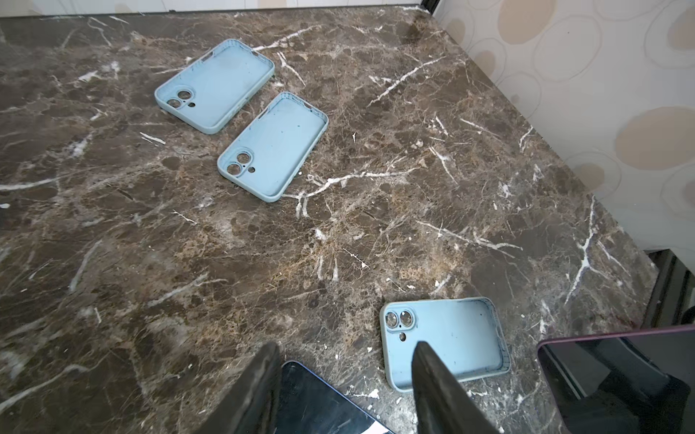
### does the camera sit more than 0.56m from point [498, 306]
no

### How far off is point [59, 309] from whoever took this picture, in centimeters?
Looks like 18.3cm.

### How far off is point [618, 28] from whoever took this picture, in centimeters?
About 42.9cm from the camera.

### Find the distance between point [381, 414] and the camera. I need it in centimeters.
22.1cm or so.

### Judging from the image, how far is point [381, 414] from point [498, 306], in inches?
My estimate is 7.5in.

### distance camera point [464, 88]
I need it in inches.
The camera is 19.4in from point [464, 88].

